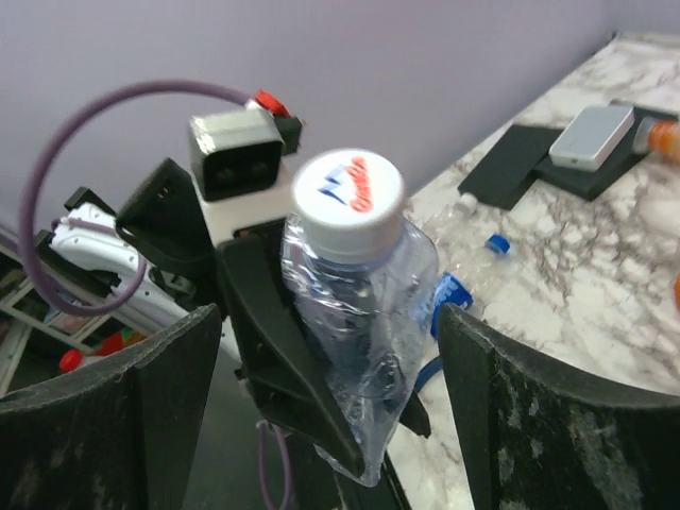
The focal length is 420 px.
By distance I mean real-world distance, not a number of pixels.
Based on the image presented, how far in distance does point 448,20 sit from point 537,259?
1.395 feet

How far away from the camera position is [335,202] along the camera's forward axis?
0.11 metres

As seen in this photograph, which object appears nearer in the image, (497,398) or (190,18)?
(497,398)

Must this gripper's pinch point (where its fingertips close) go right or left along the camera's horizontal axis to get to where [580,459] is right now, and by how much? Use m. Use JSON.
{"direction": "right", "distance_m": 0.040}

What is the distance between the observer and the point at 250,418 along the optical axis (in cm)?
67.6

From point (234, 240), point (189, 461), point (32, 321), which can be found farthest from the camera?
point (32, 321)

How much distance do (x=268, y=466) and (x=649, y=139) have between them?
0.66 metres

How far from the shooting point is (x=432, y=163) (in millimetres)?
828

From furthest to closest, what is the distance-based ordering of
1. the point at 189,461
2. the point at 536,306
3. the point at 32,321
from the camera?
the point at 32,321 → the point at 536,306 → the point at 189,461

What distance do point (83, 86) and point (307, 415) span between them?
0.60m

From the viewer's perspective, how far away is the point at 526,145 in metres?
0.67

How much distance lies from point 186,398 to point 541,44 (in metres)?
0.88

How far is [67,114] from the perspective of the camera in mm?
588

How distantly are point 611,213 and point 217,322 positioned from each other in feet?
1.85

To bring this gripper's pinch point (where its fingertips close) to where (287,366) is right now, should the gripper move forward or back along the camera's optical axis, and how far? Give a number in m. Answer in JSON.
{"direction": "forward", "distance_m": 0.043}

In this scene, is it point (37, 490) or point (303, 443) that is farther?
point (303, 443)

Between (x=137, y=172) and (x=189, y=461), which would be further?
(x=137, y=172)

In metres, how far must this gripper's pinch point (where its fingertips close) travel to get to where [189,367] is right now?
0.05

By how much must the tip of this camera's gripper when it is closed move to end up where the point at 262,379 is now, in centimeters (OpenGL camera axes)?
(-3.6, -4.4, -6.7)

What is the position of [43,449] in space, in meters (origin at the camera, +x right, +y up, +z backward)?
(-0.045, -0.029, -0.062)

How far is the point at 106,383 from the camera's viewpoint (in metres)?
0.08

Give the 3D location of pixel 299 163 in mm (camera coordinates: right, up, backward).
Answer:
(-79, 169, -743)

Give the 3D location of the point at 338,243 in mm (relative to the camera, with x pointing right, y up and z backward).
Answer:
(-1, 4, -112)

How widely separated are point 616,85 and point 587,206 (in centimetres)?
26.2

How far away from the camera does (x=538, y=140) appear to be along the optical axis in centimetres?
65.9

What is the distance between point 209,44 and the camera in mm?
600

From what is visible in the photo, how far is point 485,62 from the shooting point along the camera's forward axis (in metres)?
0.75
